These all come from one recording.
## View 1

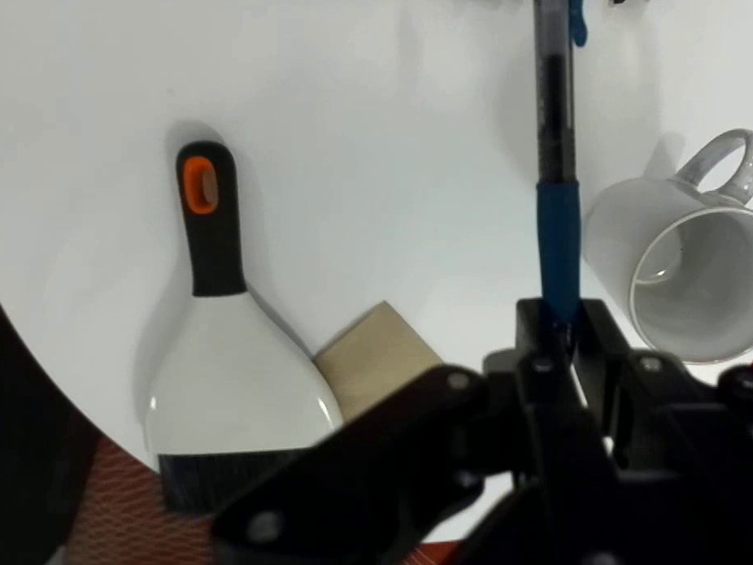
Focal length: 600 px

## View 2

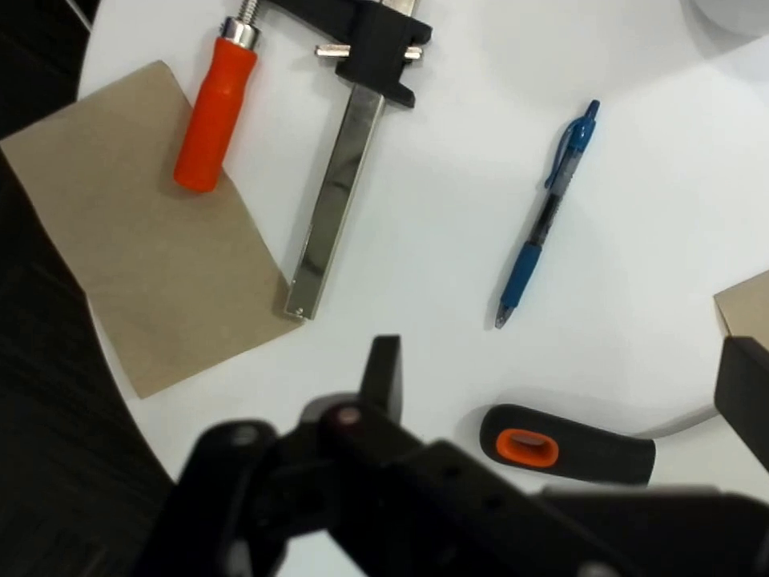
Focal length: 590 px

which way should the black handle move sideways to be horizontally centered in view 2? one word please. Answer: left
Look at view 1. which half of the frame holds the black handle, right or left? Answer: left
